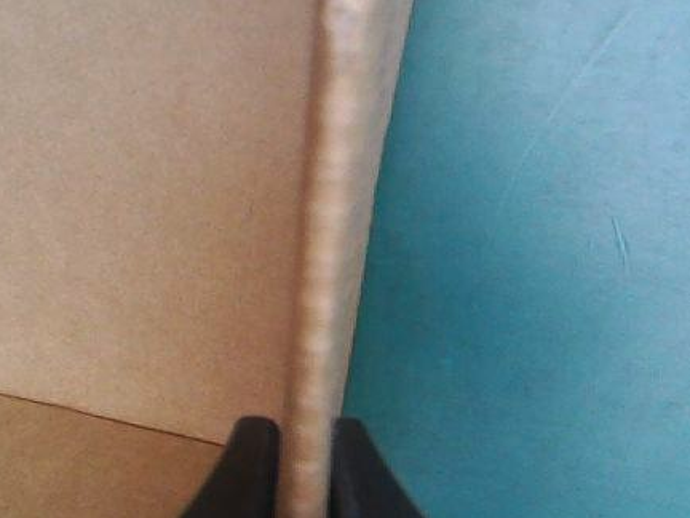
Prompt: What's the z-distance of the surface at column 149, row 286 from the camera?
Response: 0.179 meters.

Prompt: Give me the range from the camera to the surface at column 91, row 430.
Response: 0.184 meters.

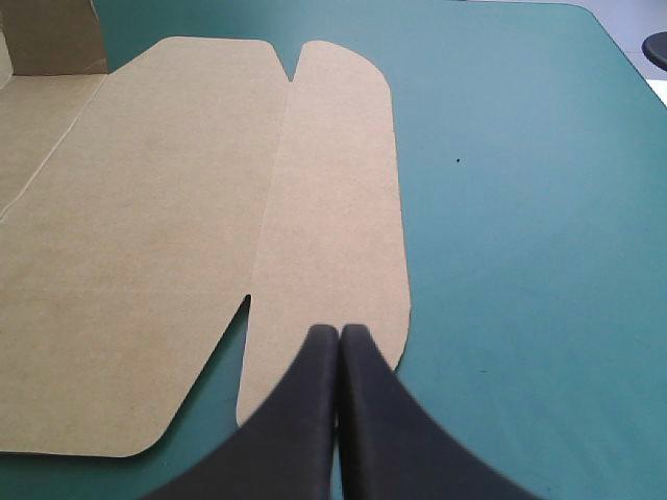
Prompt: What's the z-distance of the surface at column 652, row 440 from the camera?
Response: 0.269 meters.

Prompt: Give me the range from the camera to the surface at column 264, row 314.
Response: 0.314 meters.

